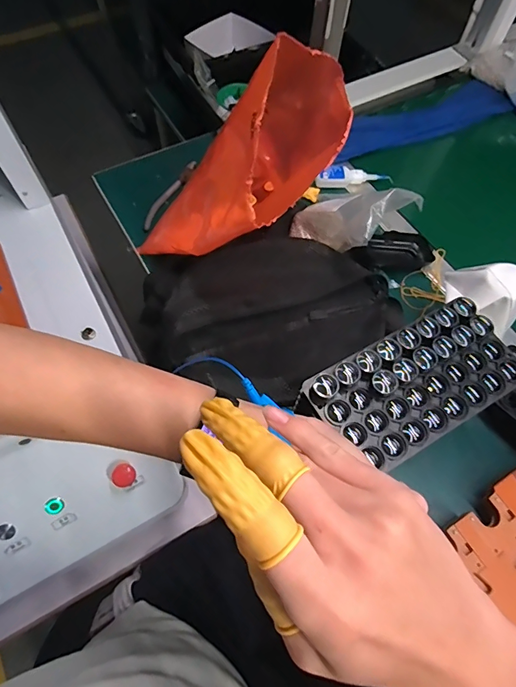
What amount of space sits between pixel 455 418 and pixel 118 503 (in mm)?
424

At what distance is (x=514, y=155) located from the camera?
2.737 feet

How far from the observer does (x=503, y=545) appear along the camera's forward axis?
413 millimetres

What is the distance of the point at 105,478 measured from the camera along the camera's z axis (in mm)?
528

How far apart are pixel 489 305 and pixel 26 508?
59.3 centimetres

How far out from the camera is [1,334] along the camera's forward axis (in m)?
0.234

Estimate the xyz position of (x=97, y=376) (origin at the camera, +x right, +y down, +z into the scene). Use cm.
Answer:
(-9.1, 1.9, 23.5)

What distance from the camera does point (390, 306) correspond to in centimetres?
54.1

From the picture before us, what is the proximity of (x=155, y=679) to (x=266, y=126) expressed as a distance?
639 millimetres

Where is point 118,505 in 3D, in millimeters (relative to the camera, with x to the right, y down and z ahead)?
(-183, 212, 542)

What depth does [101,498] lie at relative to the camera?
1.745 ft

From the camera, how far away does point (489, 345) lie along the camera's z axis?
15.78 inches

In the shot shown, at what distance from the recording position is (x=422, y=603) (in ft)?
0.538

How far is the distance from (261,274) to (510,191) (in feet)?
2.210

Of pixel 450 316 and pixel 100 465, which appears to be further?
pixel 100 465

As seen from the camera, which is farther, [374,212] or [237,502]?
[374,212]

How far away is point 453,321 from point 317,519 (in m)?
0.298

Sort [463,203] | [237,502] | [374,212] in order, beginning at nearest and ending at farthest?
[237,502]
[374,212]
[463,203]

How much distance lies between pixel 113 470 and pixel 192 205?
1.127ft

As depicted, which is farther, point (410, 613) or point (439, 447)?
point (439, 447)

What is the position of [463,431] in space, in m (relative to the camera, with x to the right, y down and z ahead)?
(0.255, 0.109, 0.513)

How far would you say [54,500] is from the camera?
51.3 centimetres

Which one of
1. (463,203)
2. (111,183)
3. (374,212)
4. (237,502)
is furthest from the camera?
(463,203)
